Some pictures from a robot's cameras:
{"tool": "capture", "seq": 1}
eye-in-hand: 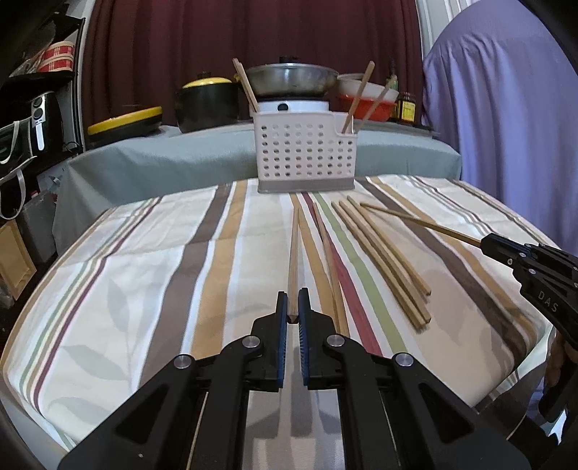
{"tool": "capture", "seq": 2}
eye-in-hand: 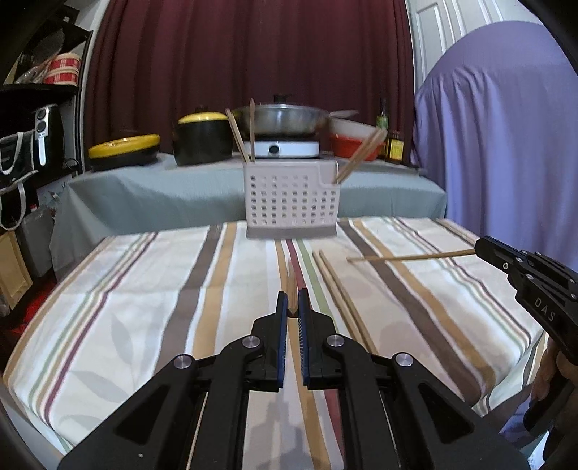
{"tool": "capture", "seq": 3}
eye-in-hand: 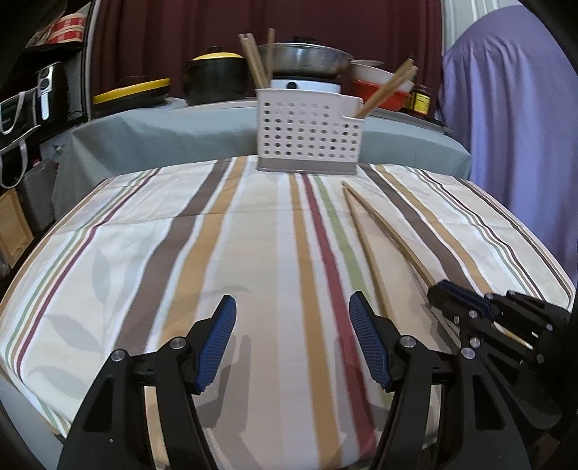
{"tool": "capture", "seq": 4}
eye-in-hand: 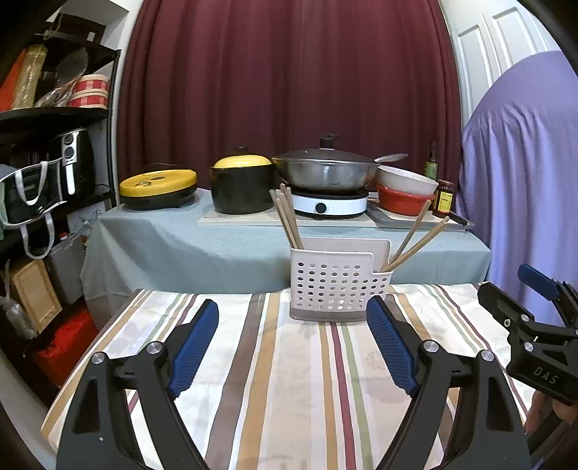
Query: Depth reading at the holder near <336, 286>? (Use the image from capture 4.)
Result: approximately 0.372 m
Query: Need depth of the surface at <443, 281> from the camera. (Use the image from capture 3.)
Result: approximately 0.148 m
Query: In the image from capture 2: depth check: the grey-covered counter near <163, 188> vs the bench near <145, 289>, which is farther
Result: the grey-covered counter
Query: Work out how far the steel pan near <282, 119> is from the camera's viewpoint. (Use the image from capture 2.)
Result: approximately 0.542 m
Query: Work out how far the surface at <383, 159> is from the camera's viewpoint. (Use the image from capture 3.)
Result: approximately 0.527 m
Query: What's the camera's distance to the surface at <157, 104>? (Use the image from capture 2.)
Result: approximately 0.764 m
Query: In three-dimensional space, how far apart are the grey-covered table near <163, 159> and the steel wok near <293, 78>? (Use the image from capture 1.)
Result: approximately 0.397 m
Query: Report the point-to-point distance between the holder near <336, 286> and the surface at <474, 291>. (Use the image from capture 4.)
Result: approximately 0.440 m
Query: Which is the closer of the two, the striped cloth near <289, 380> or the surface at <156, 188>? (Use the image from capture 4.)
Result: the striped cloth near <289, 380>
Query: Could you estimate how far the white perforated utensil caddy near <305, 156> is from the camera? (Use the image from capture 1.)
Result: approximately 0.361 m
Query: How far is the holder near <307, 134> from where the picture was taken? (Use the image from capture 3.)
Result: approximately 0.333 m
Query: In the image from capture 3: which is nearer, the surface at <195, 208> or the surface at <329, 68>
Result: the surface at <195, 208>
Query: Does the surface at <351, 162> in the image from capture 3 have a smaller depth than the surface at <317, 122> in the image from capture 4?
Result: yes
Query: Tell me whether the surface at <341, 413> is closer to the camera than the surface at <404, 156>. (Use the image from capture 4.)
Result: yes
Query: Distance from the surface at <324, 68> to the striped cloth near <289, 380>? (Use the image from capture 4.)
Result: approximately 1.096 m
